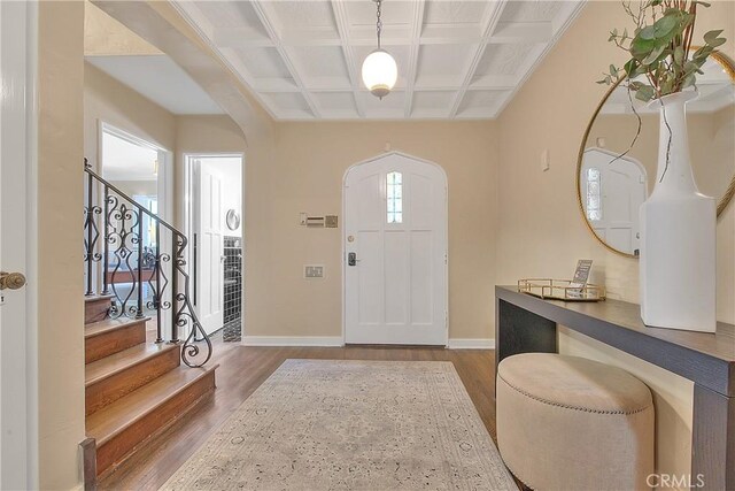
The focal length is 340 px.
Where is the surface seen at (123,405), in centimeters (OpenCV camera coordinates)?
(-138, 90, 192)

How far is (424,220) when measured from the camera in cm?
382

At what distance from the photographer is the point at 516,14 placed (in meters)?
2.23

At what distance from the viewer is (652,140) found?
149 cm

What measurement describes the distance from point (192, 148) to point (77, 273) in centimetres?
289

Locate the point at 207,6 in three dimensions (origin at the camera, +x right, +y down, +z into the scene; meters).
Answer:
(-1.03, -1.53, 2.17)

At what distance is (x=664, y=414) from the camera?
1368mm

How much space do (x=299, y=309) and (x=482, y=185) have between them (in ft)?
8.18

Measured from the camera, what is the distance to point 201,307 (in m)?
4.12

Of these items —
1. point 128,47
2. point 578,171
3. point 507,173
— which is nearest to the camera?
point 578,171

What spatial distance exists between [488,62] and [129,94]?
330cm

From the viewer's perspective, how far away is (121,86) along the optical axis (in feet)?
10.3

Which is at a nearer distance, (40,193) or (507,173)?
(40,193)

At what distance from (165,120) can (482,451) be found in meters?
4.25

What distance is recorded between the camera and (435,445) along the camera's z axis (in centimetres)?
185

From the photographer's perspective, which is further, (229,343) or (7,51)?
(229,343)

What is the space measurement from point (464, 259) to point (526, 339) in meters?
1.54

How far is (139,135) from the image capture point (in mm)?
3369

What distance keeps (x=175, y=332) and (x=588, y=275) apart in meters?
2.91

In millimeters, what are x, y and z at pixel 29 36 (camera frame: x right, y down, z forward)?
(-1233, -762, 1235)

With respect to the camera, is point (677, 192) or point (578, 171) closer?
point (677, 192)

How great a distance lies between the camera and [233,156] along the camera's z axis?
394 centimetres

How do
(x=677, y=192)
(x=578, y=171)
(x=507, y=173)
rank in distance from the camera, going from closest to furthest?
(x=677, y=192) < (x=578, y=171) < (x=507, y=173)
